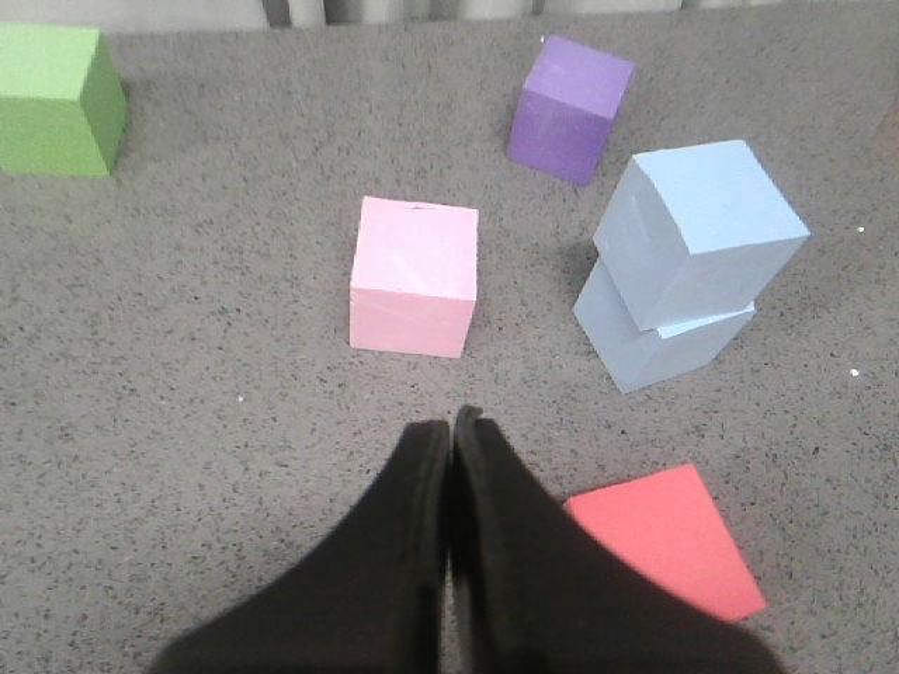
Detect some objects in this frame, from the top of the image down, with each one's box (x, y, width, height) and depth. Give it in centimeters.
- green block: [0, 22, 126, 154], 37.7 cm
- purple block: [508, 35, 127, 150], 42.6 cm
- light blue block: [594, 140, 215, 190], 29.1 cm
- pink block: [350, 197, 128, 161], 33.8 cm
- light blue block: [575, 260, 179, 133], 36.2 cm
- pink block: [566, 465, 200, 156], 28.4 cm

